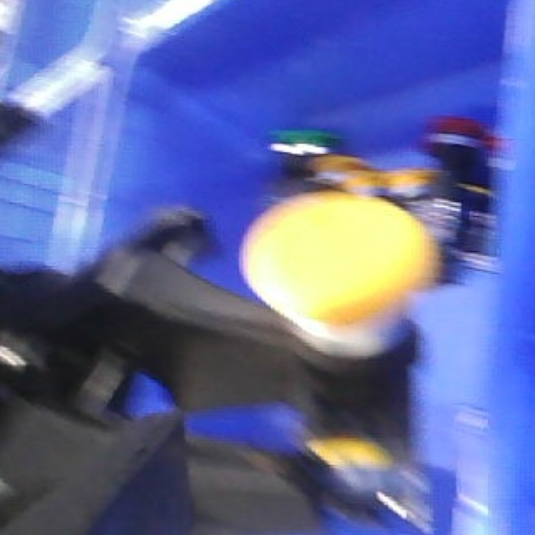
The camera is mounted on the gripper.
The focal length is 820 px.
fingertips to the buttons @ <385, 184> under 30 cm?

no

